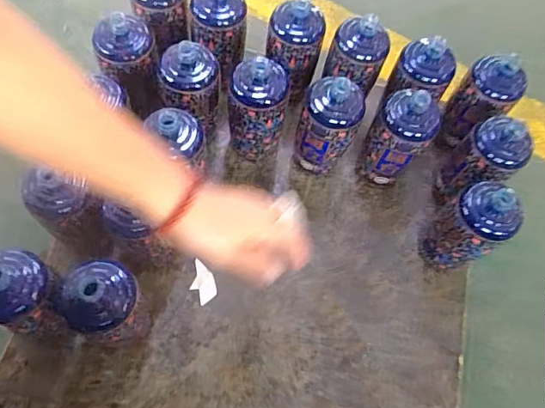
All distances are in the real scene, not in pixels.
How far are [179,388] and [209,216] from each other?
0.317 meters

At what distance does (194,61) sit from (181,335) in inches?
14.31

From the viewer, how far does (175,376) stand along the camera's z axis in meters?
0.624

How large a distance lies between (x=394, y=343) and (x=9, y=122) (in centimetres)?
55.8

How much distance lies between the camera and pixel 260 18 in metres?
1.047

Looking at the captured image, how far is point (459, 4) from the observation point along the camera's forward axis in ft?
3.980

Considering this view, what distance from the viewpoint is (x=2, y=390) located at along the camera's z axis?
1.990 feet

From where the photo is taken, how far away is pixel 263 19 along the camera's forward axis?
1.045m

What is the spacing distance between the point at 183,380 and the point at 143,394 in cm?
5.3

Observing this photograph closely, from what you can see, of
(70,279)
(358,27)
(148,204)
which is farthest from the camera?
(358,27)

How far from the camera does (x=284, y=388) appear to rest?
0.638 meters

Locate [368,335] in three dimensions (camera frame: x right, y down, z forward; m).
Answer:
(0.134, 0.184, 0.679)

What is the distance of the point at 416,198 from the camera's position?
77.5 centimetres

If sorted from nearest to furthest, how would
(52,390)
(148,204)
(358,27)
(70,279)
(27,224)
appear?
(148,204) → (70,279) → (52,390) → (358,27) → (27,224)

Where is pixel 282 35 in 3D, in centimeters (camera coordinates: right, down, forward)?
(1.4, -24.3, 69.9)

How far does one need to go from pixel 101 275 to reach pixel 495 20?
3.748ft

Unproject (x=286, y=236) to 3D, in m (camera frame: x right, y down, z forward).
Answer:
(0.013, 0.030, 0.438)

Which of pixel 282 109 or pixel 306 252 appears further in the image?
pixel 282 109

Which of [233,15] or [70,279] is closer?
[70,279]

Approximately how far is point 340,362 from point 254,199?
331mm

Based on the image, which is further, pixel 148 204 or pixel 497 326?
pixel 497 326

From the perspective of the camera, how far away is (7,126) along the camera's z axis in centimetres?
31.9

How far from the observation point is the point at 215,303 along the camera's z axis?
668 mm
